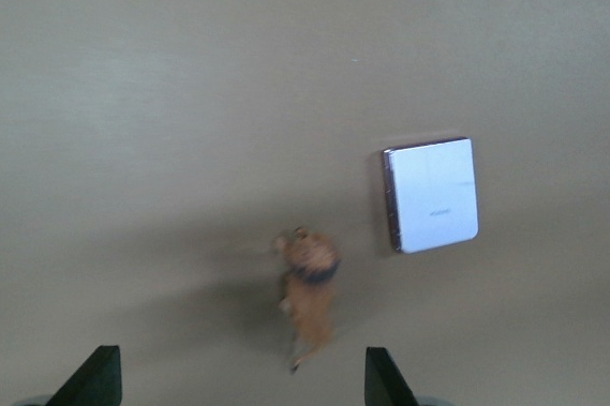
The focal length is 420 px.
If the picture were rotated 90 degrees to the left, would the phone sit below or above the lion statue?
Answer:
above
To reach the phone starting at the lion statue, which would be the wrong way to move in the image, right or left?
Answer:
left
